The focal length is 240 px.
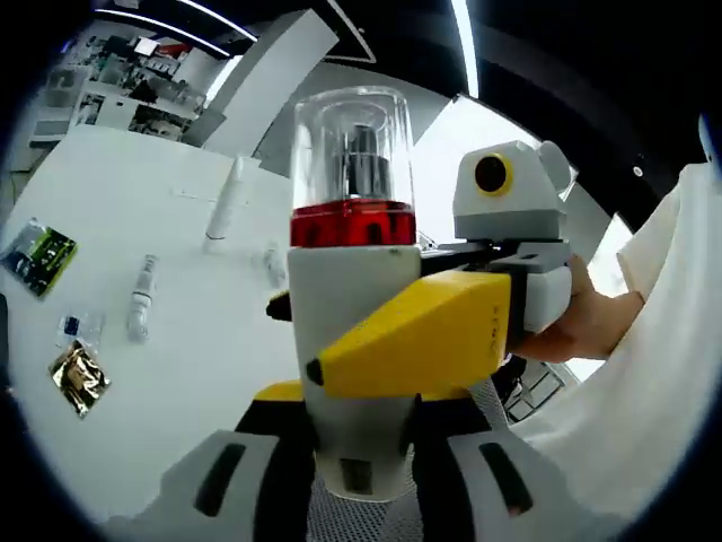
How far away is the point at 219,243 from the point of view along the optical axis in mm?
385

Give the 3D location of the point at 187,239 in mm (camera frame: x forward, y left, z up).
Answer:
(355, 333, 59)

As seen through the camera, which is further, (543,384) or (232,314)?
(543,384)

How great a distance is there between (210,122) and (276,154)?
1.78 m

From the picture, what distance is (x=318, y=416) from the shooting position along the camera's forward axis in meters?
0.07

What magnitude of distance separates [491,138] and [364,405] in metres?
3.03

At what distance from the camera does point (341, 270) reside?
0.06m

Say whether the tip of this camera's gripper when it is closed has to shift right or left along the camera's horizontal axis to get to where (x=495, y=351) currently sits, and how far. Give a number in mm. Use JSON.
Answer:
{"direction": "right", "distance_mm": 40}

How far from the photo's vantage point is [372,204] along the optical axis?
0.06 metres

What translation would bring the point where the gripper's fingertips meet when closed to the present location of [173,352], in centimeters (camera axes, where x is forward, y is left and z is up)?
(6.7, 21.3, -4.1)

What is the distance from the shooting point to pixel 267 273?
452mm

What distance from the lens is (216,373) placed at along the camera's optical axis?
0.707 feet

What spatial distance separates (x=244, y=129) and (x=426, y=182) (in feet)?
7.66

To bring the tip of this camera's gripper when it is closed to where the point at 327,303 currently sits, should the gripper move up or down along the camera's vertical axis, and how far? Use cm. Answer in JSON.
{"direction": "up", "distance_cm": 4.2}

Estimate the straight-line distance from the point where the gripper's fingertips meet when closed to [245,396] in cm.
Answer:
18.5

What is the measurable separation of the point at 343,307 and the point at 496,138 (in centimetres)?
303.0

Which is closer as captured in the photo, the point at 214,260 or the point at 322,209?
the point at 322,209

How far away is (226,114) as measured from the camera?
1.95 meters

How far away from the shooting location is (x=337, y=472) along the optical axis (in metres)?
0.07

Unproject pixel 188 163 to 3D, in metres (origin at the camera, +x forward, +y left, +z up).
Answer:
(0.633, 0.649, 0.399)

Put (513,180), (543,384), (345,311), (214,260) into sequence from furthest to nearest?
(543,384) > (214,260) > (513,180) > (345,311)

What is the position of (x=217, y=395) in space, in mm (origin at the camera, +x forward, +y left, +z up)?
(194, 158, -133)

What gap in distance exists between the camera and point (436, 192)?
2.49 meters

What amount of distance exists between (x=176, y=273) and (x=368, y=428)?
360 mm

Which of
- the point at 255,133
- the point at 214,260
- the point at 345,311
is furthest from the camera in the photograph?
the point at 255,133

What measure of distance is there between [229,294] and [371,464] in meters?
0.34

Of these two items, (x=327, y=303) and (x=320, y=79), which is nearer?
(x=327, y=303)
